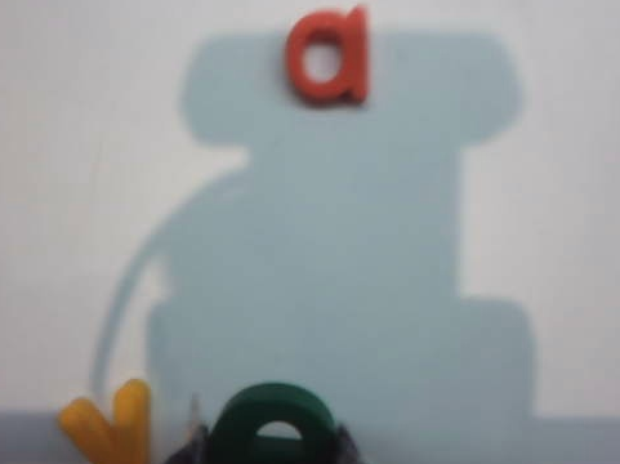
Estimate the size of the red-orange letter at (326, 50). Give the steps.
Real size ≈ 2.2 cm
Opposite edges: (326, 10), (326, 101)
Apparent size = 101 - 10 = 91 px
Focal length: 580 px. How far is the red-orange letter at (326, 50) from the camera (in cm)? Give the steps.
Depth = focal length * real size / apparent size = 580 * 2.2 / 91 = 14.0 cm
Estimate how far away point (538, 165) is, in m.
0.150
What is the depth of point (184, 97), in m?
0.151
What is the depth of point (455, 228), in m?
0.150
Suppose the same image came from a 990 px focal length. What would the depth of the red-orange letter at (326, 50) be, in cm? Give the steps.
Depth = focal length * real size / apparent size = 990 * 2.2 / 91 = 23.9 cm
